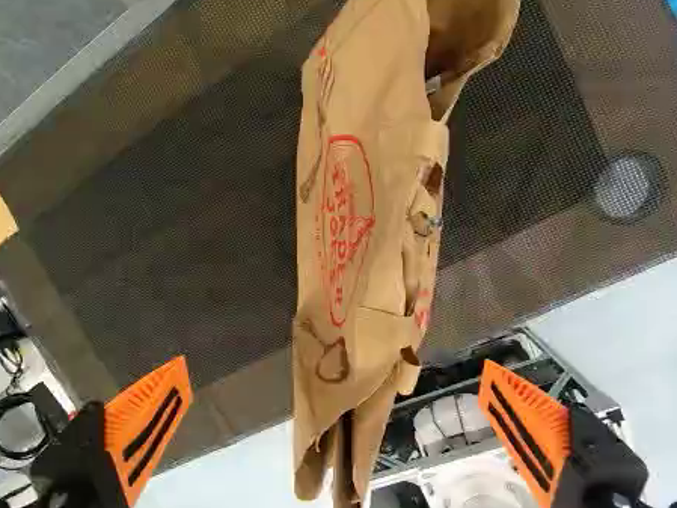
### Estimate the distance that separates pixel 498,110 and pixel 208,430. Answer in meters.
0.69 m

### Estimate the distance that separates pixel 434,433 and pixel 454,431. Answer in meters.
0.04 m

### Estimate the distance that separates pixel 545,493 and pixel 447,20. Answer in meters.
0.29 m

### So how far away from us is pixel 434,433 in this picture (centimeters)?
73 cm

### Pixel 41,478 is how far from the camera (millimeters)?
95 mm

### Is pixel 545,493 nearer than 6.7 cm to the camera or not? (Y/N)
N

